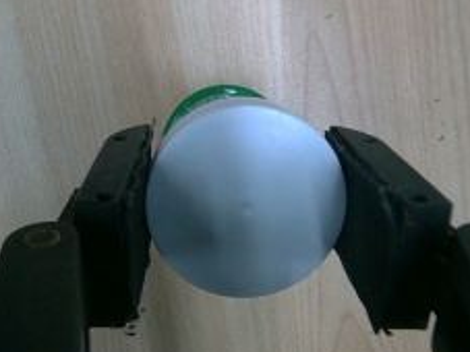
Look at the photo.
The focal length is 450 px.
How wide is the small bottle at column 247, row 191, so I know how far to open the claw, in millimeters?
40 millimeters
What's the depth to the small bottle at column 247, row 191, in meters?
0.087 meters
